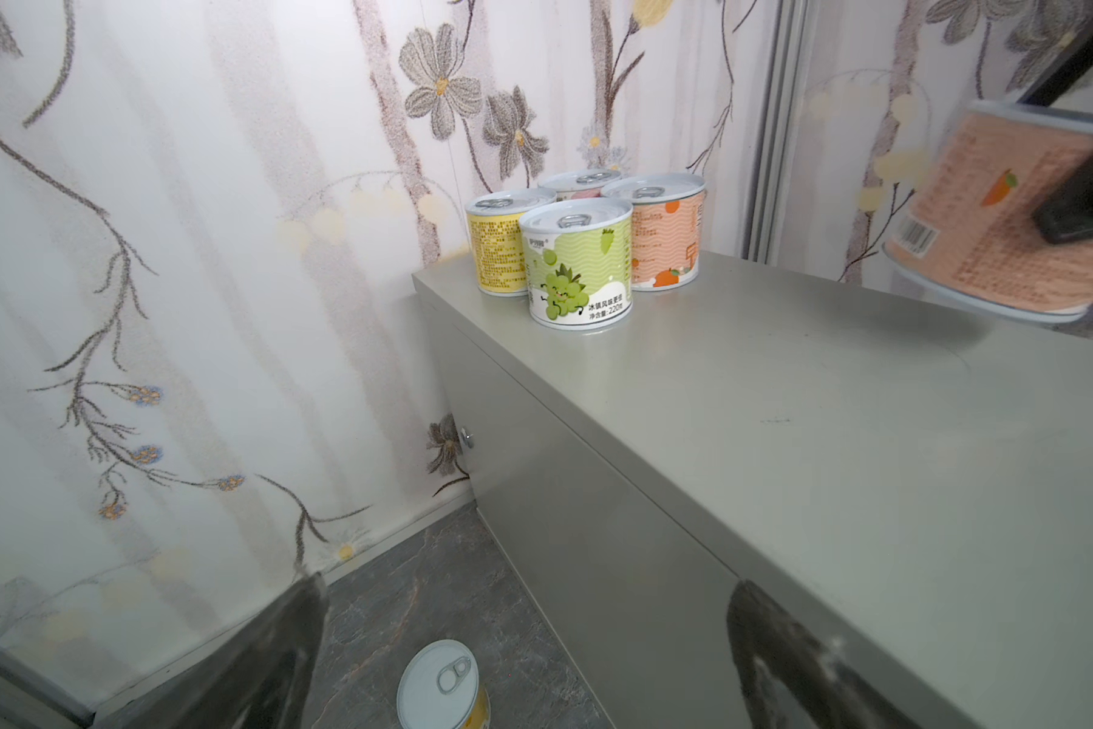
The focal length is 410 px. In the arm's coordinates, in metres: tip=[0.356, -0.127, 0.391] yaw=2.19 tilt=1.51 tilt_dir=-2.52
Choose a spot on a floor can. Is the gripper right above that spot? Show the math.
Floor can: pixel (577, 234)
Where the gripper would land: (538, 675)
Error right in the picture ≈ 0.040 m
Error up in the picture ≈ 0.185 m
Picture right, in the arm's axes = (cos(yaw), sin(yaw)) = (cos(2.19), sin(2.19)) = (-0.580, 0.814)
Picture up, in the arm's axes = (-sin(yaw), cos(yaw)) = (-0.814, -0.580)
Move = error right × picture right + error up × picture up = 0.040 × (-0.580, 0.814) + 0.185 × (-0.814, -0.580) = (-0.174, -0.075) m
Target = tip + move = (0.356, -0.127) + (-0.174, -0.075) = (0.182, -0.202) m
Length of the move = √((-0.174)² + (-0.075)²) = 0.189 m
Lined up (within 0.02 m)? 0.189 ≥ 0.02, so no
